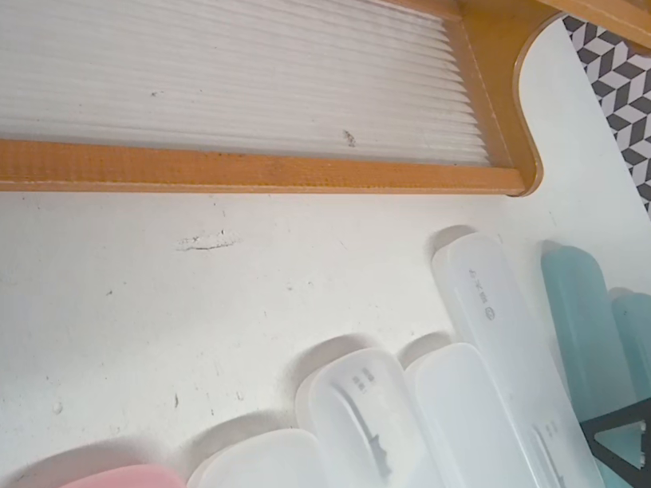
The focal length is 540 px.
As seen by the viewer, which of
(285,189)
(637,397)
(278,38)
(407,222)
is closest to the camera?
(285,189)

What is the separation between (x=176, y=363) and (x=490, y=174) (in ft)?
1.001

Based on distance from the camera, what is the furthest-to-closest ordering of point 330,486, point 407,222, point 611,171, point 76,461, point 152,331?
1. point 611,171
2. point 407,222
3. point 330,486
4. point 152,331
5. point 76,461

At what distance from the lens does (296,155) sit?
34.6 centimetres

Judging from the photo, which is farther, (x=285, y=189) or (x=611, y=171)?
(x=611, y=171)

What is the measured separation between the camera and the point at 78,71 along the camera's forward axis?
0.271 metres

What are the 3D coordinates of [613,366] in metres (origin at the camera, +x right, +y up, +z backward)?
(0.254, -0.102, -0.500)

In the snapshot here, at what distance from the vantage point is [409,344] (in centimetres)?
36.8

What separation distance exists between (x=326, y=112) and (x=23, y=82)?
19.5cm

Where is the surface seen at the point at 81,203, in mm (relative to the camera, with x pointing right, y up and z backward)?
(-121, 18, -258)

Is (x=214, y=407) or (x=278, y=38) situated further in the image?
(x=278, y=38)

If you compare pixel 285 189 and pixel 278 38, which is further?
pixel 278 38

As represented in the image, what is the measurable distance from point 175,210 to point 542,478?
311 mm

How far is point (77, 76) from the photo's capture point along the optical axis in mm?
270

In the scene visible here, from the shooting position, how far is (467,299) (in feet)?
1.339

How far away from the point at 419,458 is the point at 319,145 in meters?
0.194

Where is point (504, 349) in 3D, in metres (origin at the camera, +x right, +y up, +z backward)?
(0.133, -0.074, -0.414)

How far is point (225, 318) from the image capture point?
0.947 ft

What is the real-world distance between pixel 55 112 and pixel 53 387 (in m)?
0.124

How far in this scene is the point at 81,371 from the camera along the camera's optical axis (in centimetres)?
23.4

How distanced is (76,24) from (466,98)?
0.339 metres

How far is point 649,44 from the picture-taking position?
1.282ft

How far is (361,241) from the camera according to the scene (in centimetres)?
37.1
